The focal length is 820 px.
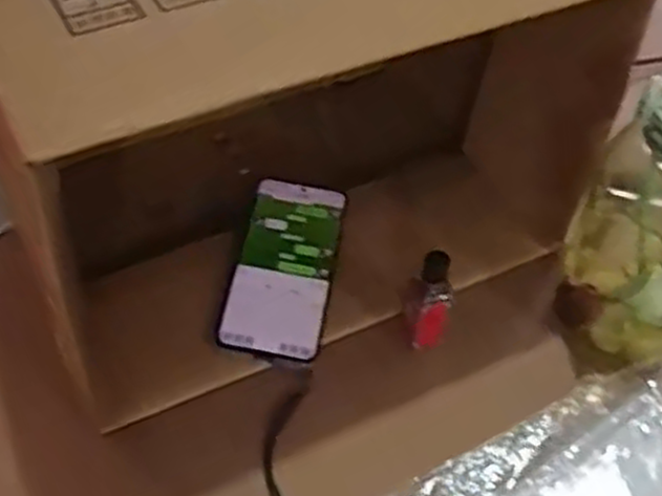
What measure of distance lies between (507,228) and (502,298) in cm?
5.5

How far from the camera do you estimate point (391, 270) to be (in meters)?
0.642

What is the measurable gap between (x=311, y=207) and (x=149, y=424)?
0.698 feet

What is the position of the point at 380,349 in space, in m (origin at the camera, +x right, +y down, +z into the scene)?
(0.036, 0.076, 0.615)

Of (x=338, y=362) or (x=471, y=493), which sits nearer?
(x=471, y=493)

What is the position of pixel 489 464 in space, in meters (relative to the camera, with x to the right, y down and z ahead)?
(0.102, 0.139, 0.533)

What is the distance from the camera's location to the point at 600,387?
0.575 metres

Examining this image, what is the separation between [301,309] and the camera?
60.1 centimetres

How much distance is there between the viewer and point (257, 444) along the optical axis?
0.564 m

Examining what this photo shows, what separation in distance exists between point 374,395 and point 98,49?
0.302m

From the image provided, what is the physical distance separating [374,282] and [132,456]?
0.724 feet

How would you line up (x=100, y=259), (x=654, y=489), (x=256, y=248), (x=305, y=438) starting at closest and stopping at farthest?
(x=654, y=489) → (x=305, y=438) → (x=256, y=248) → (x=100, y=259)

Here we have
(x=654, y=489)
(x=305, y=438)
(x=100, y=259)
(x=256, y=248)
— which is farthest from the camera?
(x=100, y=259)

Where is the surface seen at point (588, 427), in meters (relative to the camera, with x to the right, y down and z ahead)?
(0.168, 0.118, 0.549)

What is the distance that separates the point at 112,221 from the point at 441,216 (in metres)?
0.275

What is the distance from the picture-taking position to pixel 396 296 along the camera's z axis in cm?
63.9

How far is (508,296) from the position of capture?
0.652 m

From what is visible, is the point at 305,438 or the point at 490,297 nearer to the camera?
the point at 305,438

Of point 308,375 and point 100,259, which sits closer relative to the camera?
point 308,375

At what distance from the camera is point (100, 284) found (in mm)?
617

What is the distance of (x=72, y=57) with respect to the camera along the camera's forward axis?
1.578ft

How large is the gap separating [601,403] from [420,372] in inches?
4.95

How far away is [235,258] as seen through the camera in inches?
24.82
